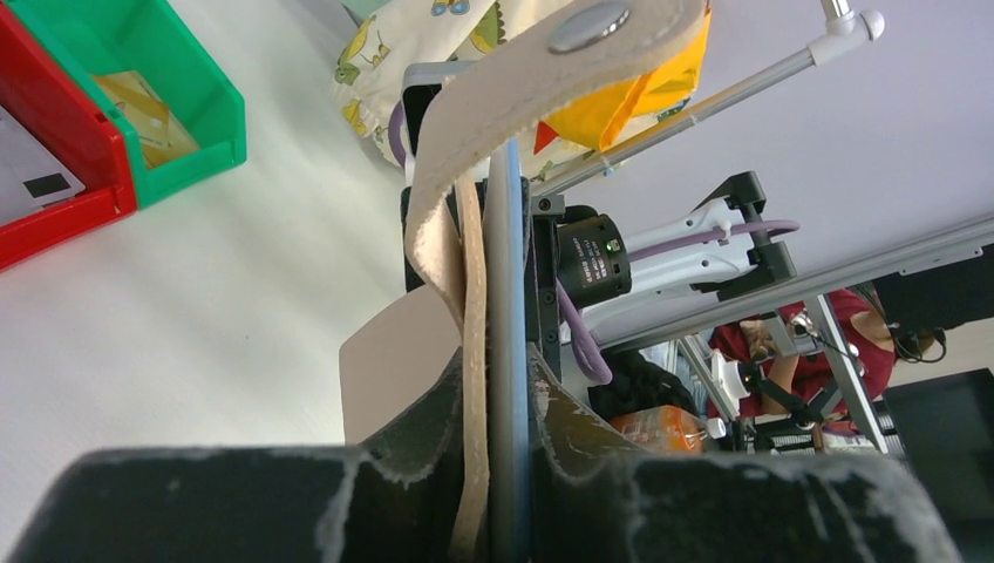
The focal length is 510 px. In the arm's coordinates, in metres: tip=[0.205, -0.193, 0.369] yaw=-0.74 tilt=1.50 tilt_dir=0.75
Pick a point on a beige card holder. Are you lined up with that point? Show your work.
Beige card holder: pixel (526, 79)
Spot straight below the gripper: (110, 503)
Error right in the image: about -0.064 m, after correcting for the viewing angle (in raw pixels, the point is right of the landing spot)
Error up in the image: about -0.001 m
Image right, in the arm's axes = (cos(yaw), sin(yaw)) = (cos(-0.74), sin(-0.74)) = (0.738, -0.674)
Image up, in the arm's axes = (-sin(yaw), cos(yaw)) = (0.674, 0.738)
Move = error right * image right + error up * image up = -0.064 * (0.738, -0.674) + (-0.001) * (0.674, 0.738) = (-0.048, 0.042) m
New position = tip + move = (0.205, -0.193) + (-0.048, 0.042) = (0.157, -0.151) m
Length of the move = sqrt((-0.048)^2 + 0.042^2) = 0.064 m
Lined up (within 0.02 m)? 0.064 >= 0.02, so no
